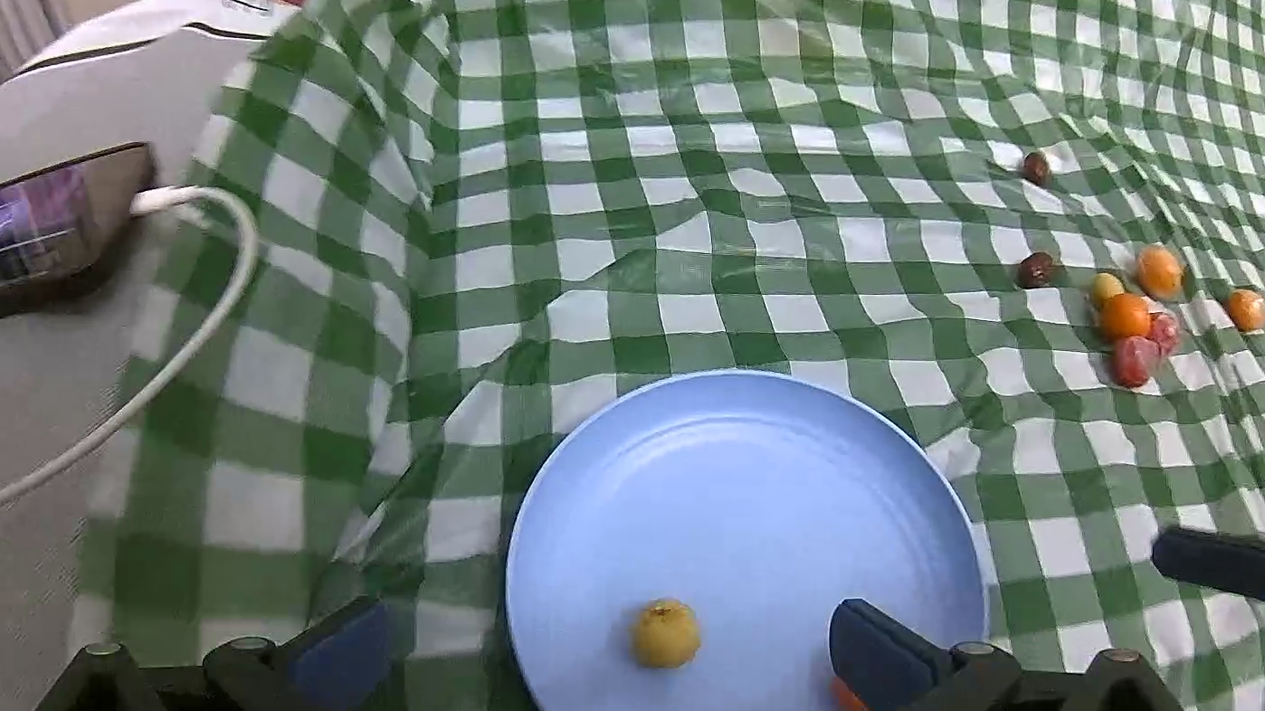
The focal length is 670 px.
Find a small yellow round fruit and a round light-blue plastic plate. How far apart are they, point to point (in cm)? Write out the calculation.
Small yellow round fruit: at (666, 631), depth ≈ 24.4 cm
Round light-blue plastic plate: at (727, 489), depth ≈ 29.5 cm
Gap in the image plane ≈ 5.8 cm
Depth gap = 29.5 − 24.4 = 5.1 cm
Total distance = √(gap in the image plane² + depth gap²) = √(5.8² + 5.1²) = 7.7 cm
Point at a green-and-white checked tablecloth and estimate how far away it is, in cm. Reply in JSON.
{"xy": [727, 109], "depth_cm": 46.7}
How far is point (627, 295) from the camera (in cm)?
36.3
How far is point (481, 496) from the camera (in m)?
0.295
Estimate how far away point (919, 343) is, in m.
0.353
